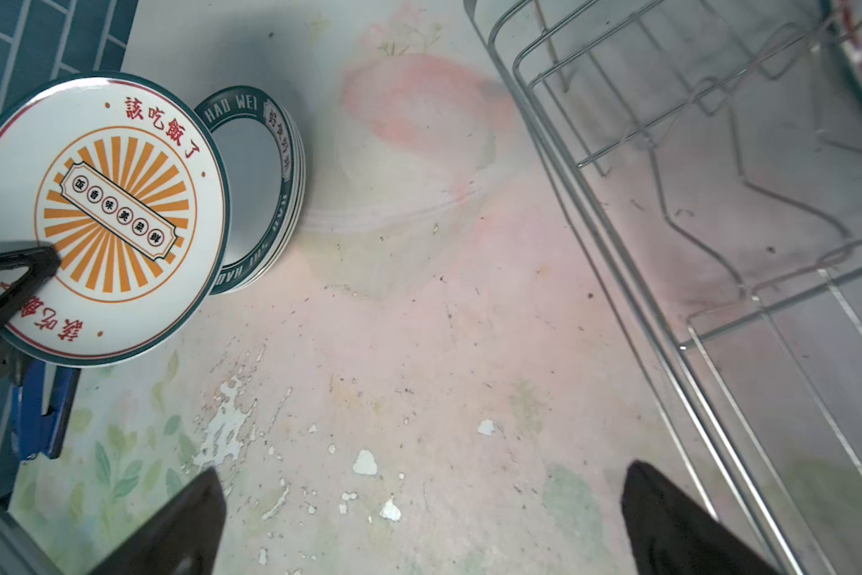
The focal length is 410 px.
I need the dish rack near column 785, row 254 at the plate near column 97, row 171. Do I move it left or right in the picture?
Left.
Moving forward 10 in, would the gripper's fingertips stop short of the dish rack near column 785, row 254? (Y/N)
N.
